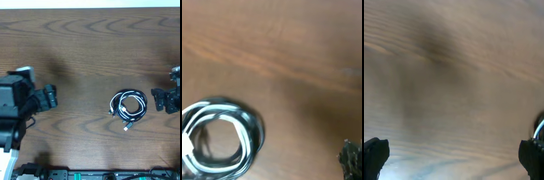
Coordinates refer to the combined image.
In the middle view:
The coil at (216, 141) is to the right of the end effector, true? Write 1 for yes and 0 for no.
0
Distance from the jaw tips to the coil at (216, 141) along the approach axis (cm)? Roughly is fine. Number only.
16
